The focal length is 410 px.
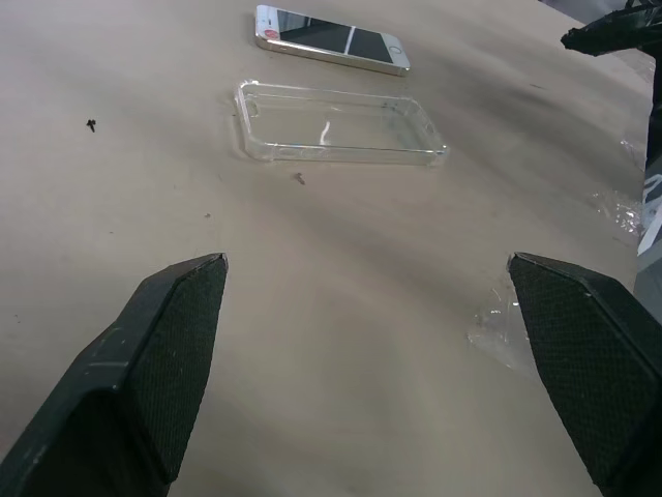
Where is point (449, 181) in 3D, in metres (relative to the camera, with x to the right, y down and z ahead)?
(0.069, -0.040, 0.237)

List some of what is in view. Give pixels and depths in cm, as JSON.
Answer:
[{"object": "case", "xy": [340, 123], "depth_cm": 24.7}]

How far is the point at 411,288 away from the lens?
0.171 m

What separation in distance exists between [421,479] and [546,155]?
24.6 centimetres

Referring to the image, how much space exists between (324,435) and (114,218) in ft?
0.381

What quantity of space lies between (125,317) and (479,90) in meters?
0.335

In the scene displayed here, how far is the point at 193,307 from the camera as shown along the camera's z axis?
77 millimetres

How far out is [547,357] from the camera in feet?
0.266

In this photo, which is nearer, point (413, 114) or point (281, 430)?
point (281, 430)

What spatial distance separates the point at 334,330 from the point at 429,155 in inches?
5.72

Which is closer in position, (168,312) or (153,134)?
(168,312)

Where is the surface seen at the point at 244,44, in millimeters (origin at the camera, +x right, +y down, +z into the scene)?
(-61, -144, 282)

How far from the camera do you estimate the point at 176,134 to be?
0.671ft

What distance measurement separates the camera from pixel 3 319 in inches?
4.76

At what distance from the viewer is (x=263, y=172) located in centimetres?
20.3

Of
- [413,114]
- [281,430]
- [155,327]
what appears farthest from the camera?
[413,114]

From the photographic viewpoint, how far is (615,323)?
0.214 ft

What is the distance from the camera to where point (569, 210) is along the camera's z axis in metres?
0.246
